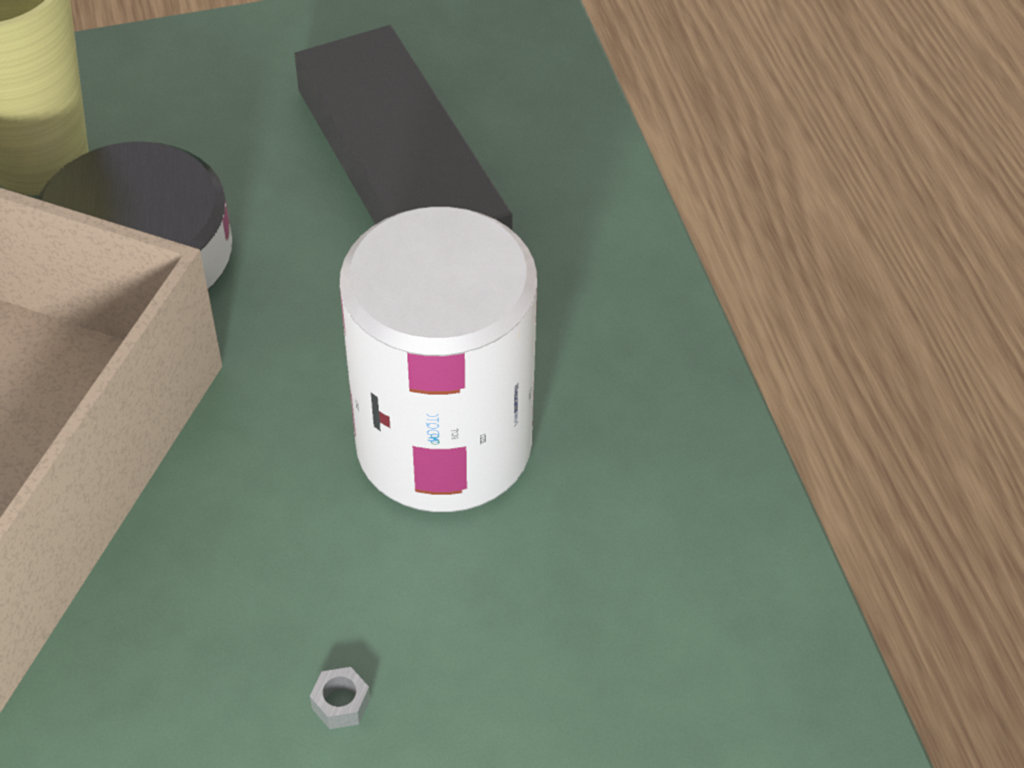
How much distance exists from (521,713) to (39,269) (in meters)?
0.28

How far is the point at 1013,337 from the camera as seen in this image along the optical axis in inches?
69.14

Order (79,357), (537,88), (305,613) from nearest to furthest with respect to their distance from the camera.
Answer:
(305,613) → (79,357) → (537,88)

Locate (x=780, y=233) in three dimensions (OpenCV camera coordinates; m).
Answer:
(0.286, -0.160, 1.842)

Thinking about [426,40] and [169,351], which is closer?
[169,351]

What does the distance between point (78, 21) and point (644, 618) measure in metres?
1.56

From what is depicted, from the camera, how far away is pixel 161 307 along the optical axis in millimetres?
680

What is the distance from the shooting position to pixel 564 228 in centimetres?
81.1

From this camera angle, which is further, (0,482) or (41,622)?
(0,482)

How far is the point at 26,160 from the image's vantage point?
799 mm

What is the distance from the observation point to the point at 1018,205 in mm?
1872

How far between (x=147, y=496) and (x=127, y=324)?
0.08 metres

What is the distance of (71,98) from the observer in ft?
2.59

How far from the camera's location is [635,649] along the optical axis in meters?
0.67

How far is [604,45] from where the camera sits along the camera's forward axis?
6.650ft

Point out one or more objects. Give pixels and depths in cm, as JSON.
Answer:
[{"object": "can", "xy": [440, 356], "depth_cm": 62.7}]

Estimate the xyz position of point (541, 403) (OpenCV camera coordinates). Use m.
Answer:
(0.013, 0.008, 0.746)

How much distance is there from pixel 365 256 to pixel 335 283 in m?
0.14
